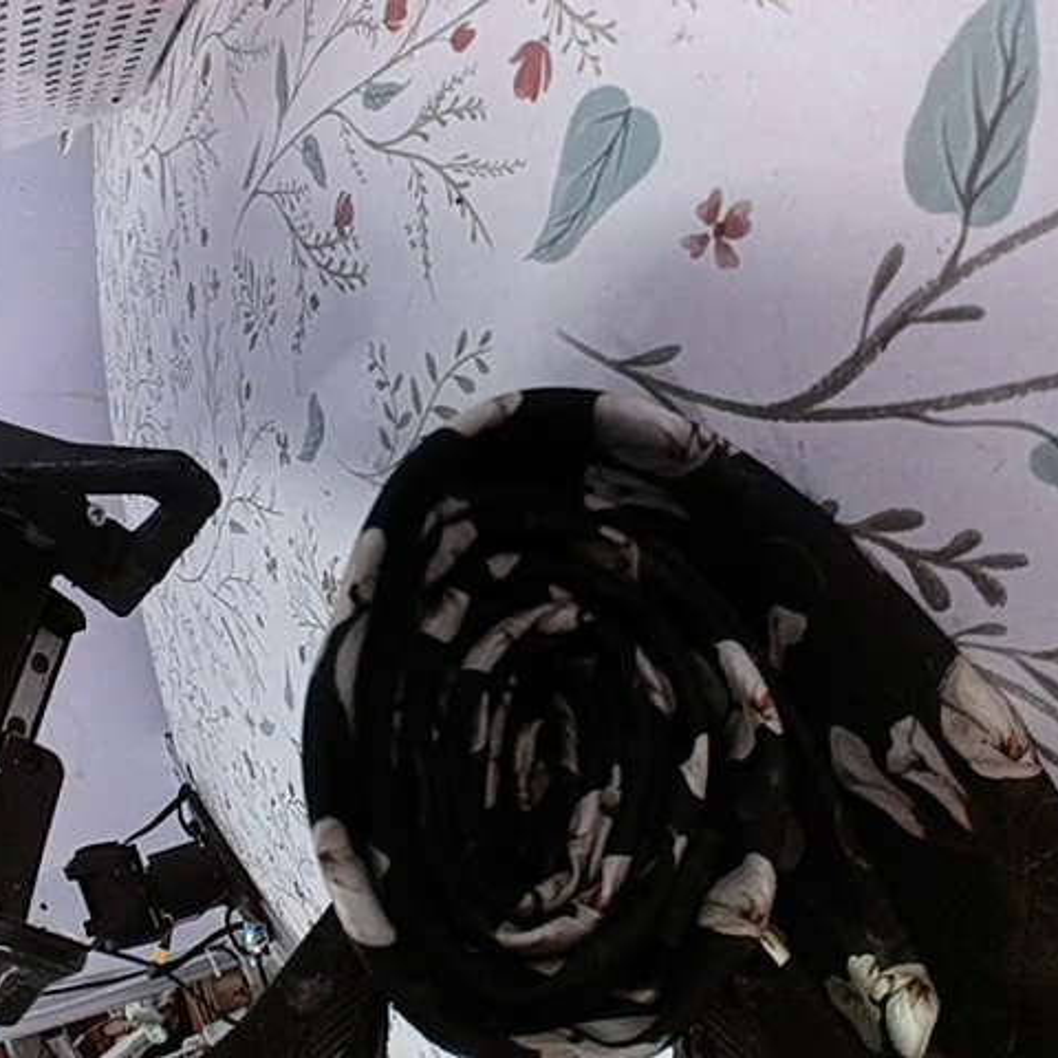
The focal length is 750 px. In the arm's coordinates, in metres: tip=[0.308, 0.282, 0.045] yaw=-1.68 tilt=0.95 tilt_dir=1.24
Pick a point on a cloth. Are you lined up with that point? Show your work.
Cloth: at (642, 750)
Spot straight below the gripper: (702, 809)
Error right in the image ≈ 0.008 m (measured parallel to the ground, though from here the point appears left of the landing spot)
Error up in the image ≈ 0.025 m
Image right, in the arm's axes = (cos(yaw), sin(yaw)) = (cos(-1.68), sin(-1.68)) = (-0.109, -0.994)
Image up, in the arm's axes = (-sin(yaw), cos(yaw)) = (0.994, -0.109)
Move = error right × image right + error up × image up = 0.008 × (-0.109, -0.994) + 0.025 × (0.994, -0.109) = (0.024, -0.011) m
New position = tip + move = (0.308, 0.282) + (0.024, -0.011) = (0.332, 0.271) m
Distance to move = √(0.024² + (-0.011)²) = 0.026 m
Lined up (within 0.02 m)? 0.026 ≥ 0.02, so no
